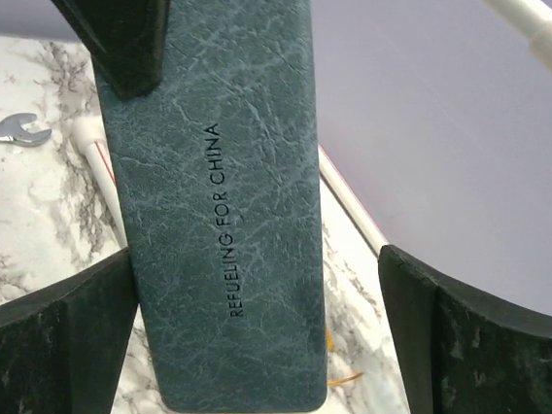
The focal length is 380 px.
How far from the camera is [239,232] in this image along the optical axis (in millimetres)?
125

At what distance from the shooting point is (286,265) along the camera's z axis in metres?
0.128

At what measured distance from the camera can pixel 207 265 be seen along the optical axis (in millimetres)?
128

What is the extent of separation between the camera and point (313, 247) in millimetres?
126

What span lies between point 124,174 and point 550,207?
20.94 inches

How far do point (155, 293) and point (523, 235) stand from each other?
526 millimetres

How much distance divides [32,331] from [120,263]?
0.045m

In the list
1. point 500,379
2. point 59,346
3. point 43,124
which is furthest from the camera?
point 43,124

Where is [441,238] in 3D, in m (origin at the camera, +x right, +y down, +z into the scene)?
(0.257, 0.049, 0.586)

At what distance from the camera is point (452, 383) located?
3.30 inches

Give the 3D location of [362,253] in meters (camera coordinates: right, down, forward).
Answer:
(0.143, 0.076, 0.631)

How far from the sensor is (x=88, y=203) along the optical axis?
447 mm

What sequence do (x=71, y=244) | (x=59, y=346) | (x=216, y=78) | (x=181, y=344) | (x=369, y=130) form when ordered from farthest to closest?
(x=369, y=130)
(x=71, y=244)
(x=181, y=344)
(x=216, y=78)
(x=59, y=346)

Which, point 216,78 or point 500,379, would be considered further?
point 216,78

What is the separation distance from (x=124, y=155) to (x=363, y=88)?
580 millimetres

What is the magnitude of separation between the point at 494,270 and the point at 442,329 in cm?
53.0

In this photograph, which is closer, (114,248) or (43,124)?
(114,248)

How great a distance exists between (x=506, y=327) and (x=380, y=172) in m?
0.596

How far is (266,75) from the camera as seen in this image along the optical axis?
10.8 cm

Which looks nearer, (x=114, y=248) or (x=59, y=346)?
(x=59, y=346)

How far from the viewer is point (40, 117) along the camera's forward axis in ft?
1.583

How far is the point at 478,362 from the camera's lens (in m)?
0.073

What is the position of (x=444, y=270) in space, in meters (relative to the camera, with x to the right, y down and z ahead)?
(0.264, 0.100, 0.592)
